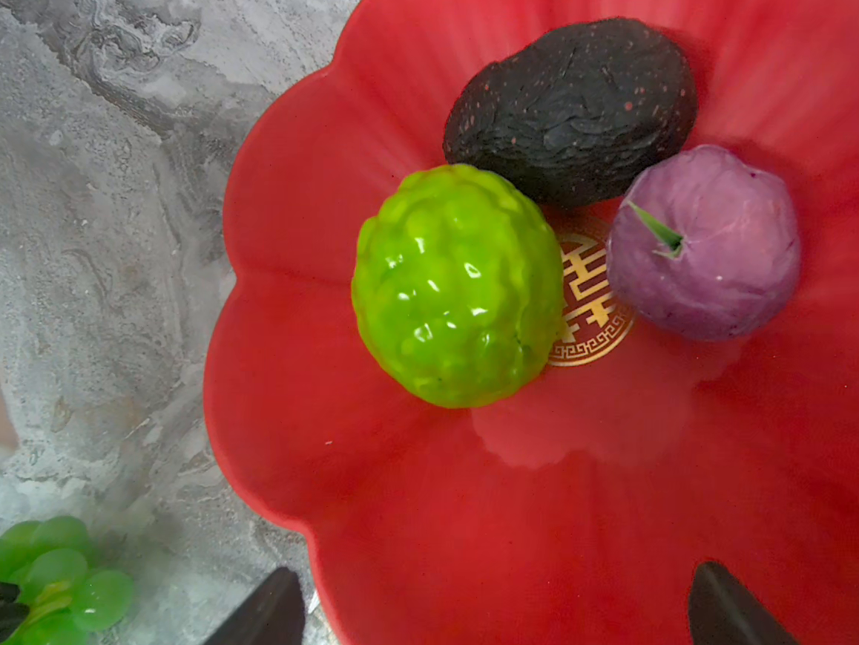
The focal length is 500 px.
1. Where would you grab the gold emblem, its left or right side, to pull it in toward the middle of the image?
left
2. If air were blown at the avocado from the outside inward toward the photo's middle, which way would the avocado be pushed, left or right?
left
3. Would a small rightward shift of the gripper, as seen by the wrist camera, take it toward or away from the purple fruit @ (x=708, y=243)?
toward
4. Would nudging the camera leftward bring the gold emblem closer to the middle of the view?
no
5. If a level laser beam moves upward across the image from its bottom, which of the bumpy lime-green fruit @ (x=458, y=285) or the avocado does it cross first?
the bumpy lime-green fruit
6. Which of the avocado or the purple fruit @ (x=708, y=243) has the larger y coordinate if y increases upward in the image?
the avocado
